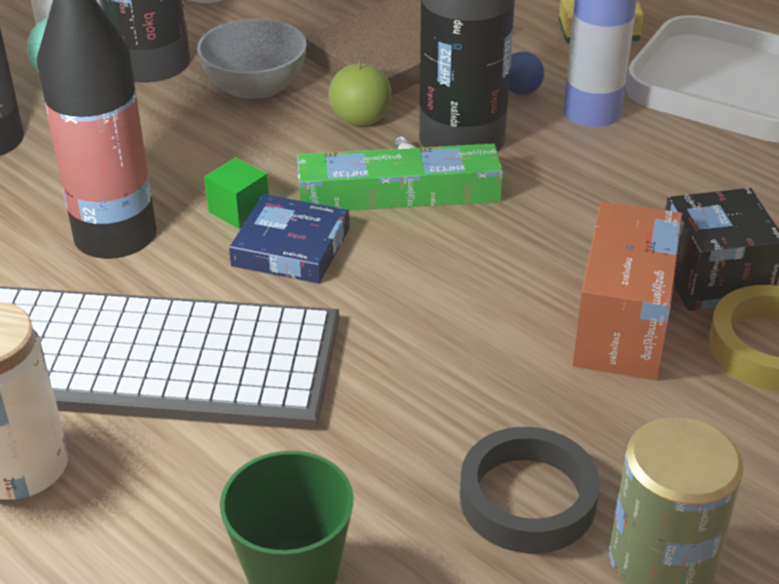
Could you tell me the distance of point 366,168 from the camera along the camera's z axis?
46.74 inches

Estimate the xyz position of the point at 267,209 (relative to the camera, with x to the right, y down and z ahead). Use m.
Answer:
(-0.112, -0.075, 1.162)

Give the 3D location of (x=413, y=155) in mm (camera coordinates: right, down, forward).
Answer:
(23, -129, 1204)

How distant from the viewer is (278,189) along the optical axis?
48.25 inches

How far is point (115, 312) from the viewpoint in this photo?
3.488 feet

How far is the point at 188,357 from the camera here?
102.2cm

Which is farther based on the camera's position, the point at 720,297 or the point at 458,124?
the point at 458,124

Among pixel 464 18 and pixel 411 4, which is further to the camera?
pixel 411 4

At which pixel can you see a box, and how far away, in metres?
(723,245), 1.052 metres

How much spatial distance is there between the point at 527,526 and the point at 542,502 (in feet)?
0.165

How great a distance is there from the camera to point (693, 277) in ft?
3.494

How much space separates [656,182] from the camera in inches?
48.53

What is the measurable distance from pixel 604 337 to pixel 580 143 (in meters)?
0.333

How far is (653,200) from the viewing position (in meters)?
1.211

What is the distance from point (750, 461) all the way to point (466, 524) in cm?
22.4

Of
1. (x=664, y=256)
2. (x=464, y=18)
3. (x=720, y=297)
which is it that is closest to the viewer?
(x=664, y=256)

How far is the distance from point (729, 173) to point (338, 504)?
593 millimetres

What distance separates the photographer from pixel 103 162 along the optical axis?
1.079 metres
